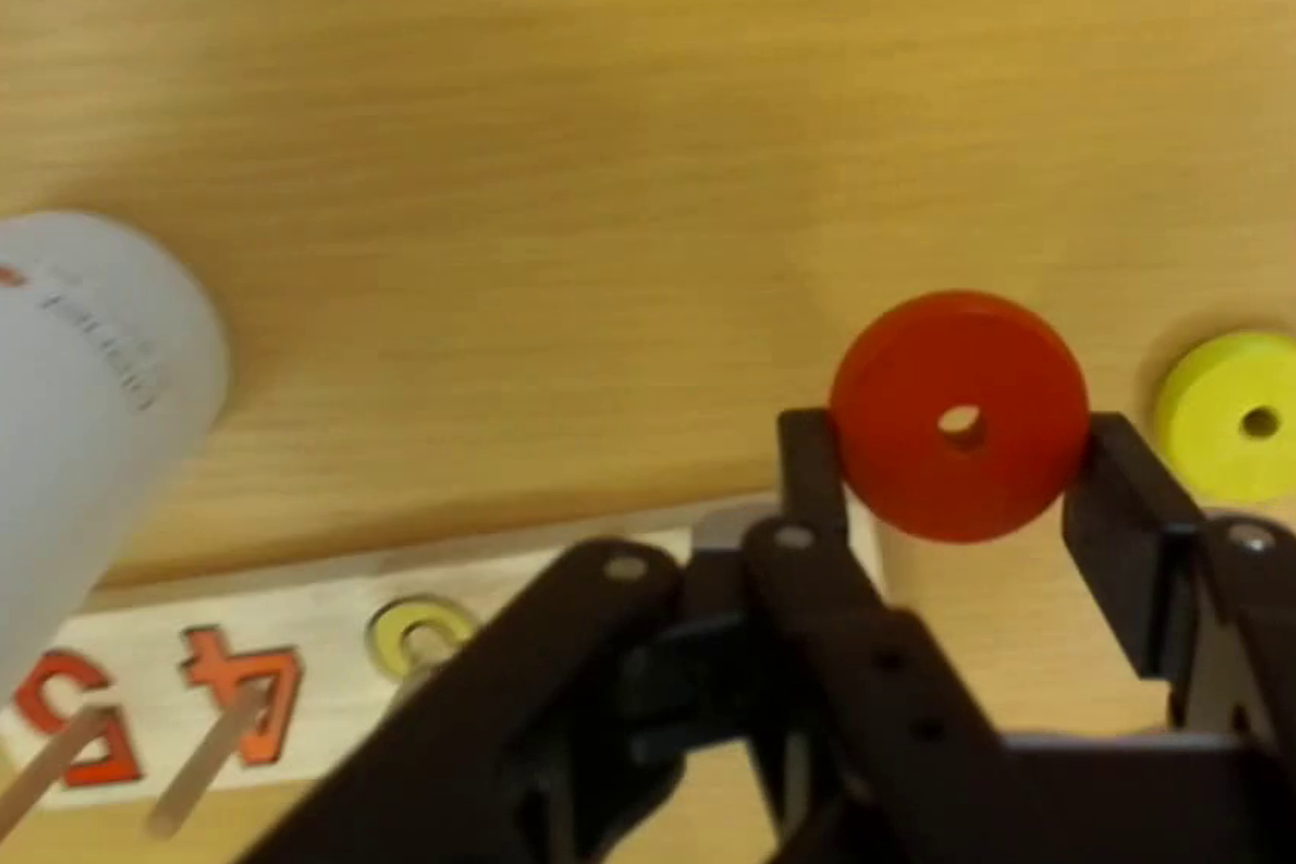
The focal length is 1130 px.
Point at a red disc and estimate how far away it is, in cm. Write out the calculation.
Location: (955, 395)
Opposite edges: (839, 443), (1084, 389)
Apparent size = √((1084 − 839)² + (443 − 389)²) = 251 px
Real size ≈ 3.4 cm
Depth = focal length × real size ÷ apparent size = 1130 × 3.4 ÷ 251 = 15.3 cm
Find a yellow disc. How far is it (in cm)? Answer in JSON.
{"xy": [1249, 398], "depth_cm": 23.0}
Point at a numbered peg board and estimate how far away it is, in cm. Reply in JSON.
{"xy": [320, 629], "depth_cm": 25.8}
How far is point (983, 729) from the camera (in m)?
0.089
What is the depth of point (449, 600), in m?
0.254
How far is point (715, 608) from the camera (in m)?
0.120
